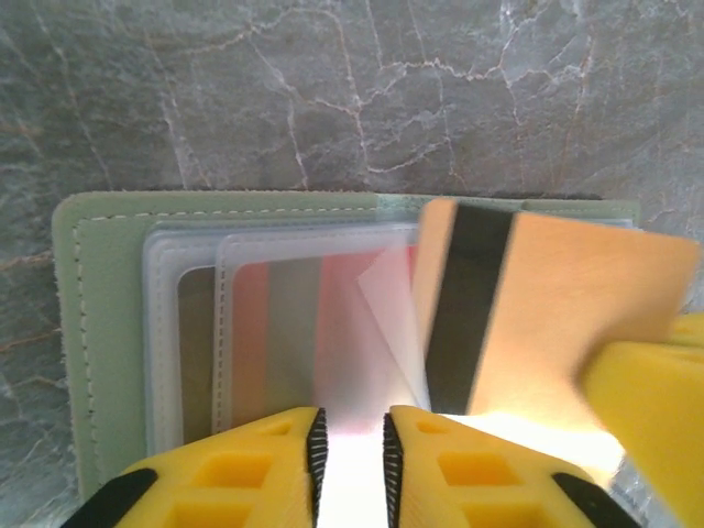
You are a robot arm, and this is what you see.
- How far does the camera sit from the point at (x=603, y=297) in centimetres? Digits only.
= 9.2
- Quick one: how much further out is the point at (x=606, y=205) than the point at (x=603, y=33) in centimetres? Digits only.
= 2.6
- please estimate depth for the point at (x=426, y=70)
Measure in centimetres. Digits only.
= 9.1
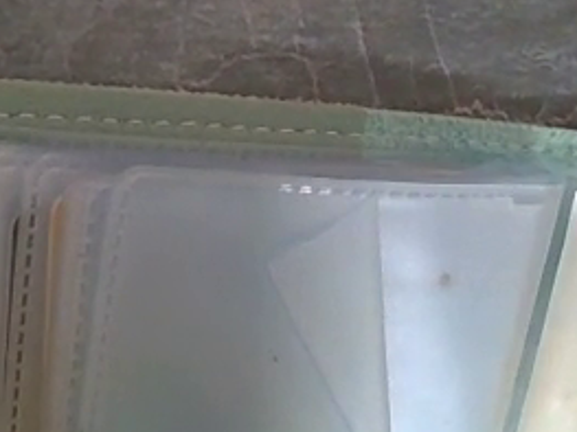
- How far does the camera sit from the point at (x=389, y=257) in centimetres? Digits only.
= 11.3
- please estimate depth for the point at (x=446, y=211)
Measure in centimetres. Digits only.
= 11.5
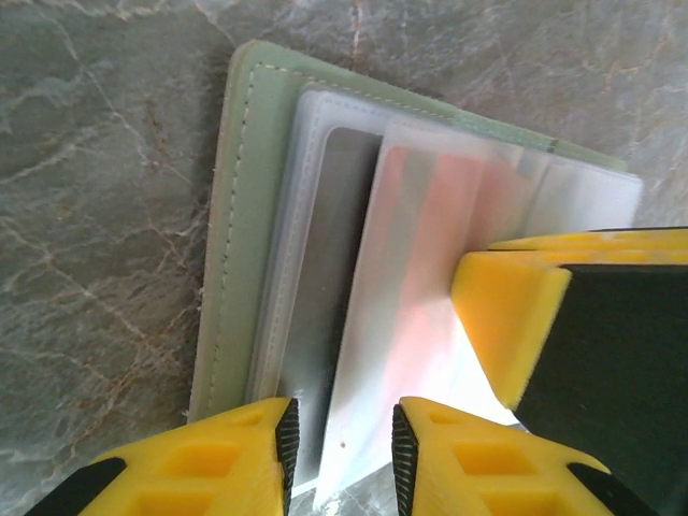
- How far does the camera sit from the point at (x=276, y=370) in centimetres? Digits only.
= 9.6
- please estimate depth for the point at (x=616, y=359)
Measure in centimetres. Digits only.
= 7.9
